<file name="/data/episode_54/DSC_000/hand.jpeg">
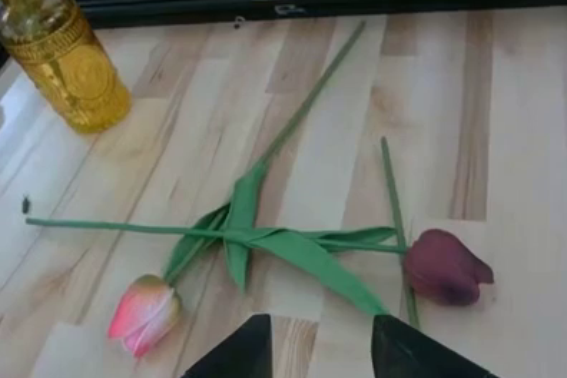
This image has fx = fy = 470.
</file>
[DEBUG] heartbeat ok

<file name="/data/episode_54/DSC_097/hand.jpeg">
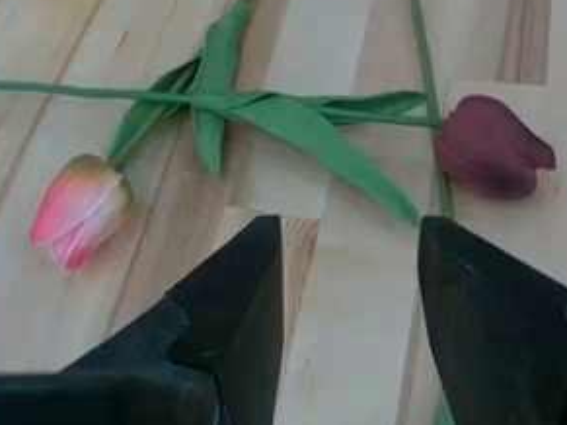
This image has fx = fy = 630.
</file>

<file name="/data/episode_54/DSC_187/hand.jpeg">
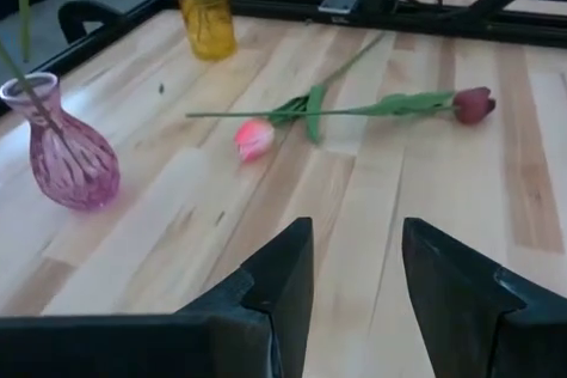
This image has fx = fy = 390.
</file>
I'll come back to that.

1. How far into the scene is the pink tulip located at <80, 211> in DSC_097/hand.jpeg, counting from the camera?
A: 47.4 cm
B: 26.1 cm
B
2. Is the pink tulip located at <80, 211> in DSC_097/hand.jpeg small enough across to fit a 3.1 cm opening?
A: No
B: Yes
A
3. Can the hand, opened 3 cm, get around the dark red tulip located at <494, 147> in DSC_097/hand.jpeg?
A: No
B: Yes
A
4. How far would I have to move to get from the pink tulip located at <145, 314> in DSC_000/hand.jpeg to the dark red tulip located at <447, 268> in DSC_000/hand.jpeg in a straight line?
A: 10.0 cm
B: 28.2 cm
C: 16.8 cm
C
